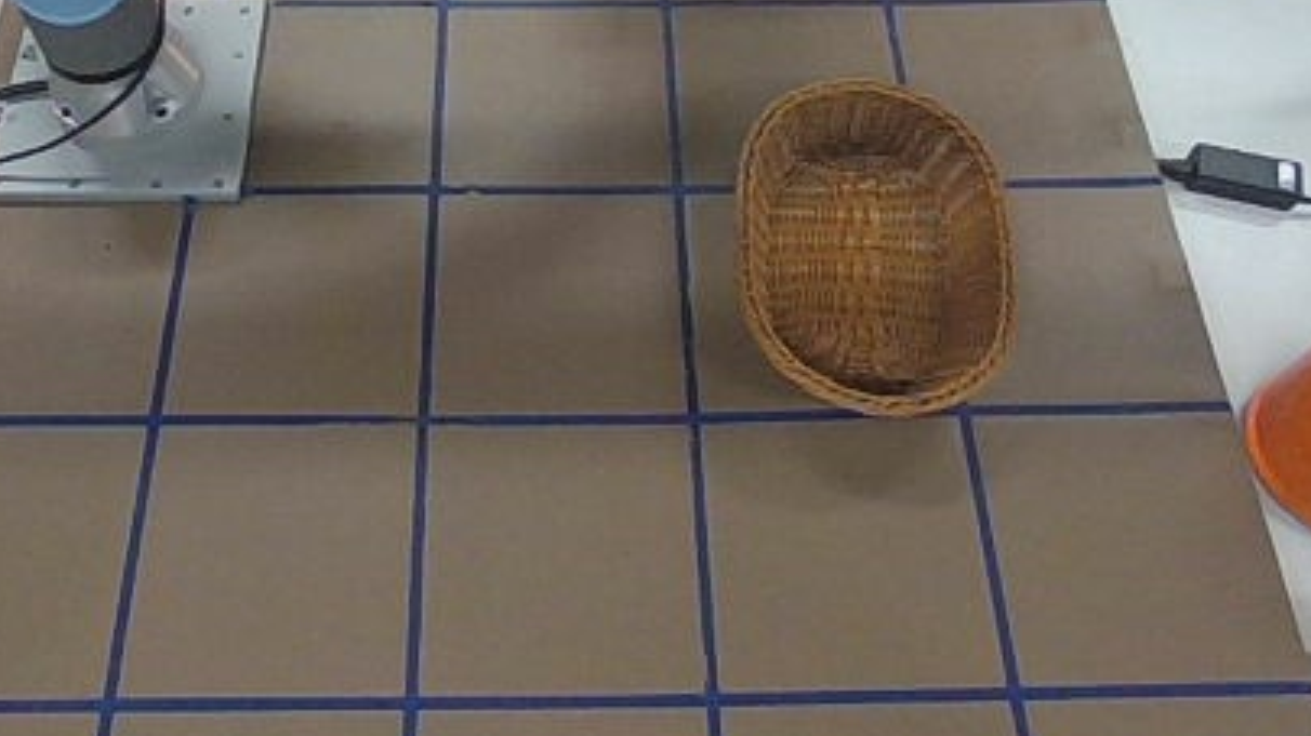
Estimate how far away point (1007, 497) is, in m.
1.025
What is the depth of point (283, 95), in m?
1.239
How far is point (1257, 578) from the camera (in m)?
0.987
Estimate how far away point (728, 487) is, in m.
1.030
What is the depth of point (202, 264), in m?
1.142
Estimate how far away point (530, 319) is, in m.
1.113
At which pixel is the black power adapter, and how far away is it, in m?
(1205, 166), 1.264 m
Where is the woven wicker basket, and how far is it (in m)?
(877, 248), 1.124 m
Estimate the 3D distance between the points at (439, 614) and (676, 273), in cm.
38.0
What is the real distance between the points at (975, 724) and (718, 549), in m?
0.235
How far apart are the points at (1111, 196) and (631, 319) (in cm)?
49.2
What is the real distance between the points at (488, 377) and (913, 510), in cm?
38.6
